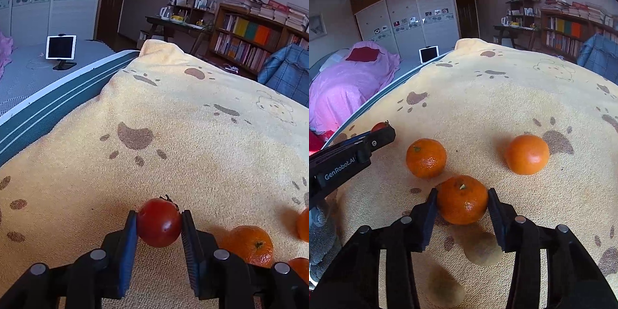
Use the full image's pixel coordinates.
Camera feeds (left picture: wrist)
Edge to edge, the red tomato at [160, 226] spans 26mm.
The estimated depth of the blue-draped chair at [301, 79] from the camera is 1016mm.
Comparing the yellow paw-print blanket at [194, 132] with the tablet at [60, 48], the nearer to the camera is the yellow paw-print blanket.
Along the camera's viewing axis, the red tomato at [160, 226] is 108mm out.
